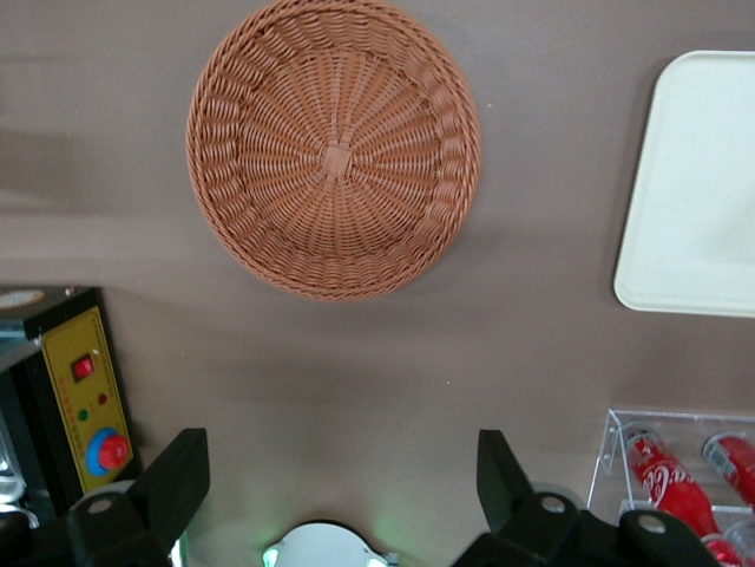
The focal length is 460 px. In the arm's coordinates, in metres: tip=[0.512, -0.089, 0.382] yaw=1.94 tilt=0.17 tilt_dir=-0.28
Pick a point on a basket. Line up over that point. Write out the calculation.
Basket: at (334, 129)
Where the gripper would land: (400, 240)
Gap right in the picture ≈ -0.070 m
Gap up in the picture ≈ 0.117 m
Picture right, in the arm's axes = (cos(yaw), sin(yaw)) = (cos(1.94), sin(1.94)) = (-0.361, 0.933)
Picture up, in the arm's axes = (-sin(yaw), cos(yaw)) = (-0.933, -0.361)
Move = gap right × picture right + gap up × picture up = -0.070 × (-0.361, 0.933) + 0.117 × (-0.933, -0.361) = (-0.084, -0.108) m
New position = tip + move = (0.512, -0.089) + (-0.084, -0.108) = (0.428, -0.197) m
Length of the move = √((-0.084)² + (-0.108)²) = 0.137 m
Lined up already (within 0.02 m)? 0.137 ≥ 0.02, so no
